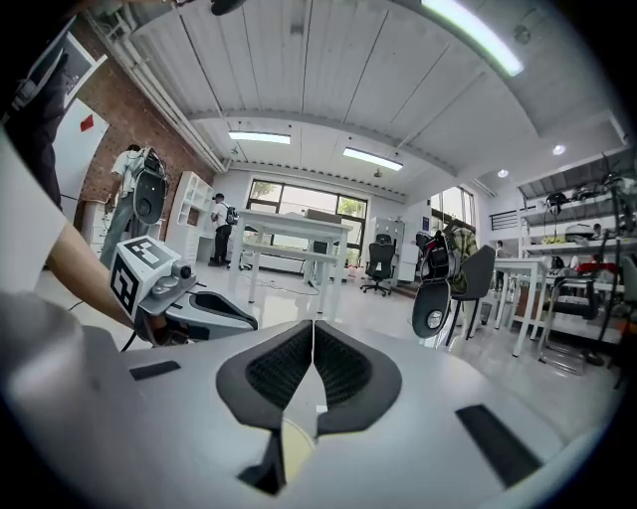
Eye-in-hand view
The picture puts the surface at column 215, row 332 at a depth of 0.13 m.
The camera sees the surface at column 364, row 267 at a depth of 3.68 m.
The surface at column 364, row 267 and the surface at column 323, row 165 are 2.84 m apart.
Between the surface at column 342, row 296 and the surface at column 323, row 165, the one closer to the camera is the surface at column 342, row 296.
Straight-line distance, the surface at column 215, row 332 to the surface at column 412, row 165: 4.03 m.
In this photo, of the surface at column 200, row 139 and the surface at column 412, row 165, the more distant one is the surface at column 412, row 165.
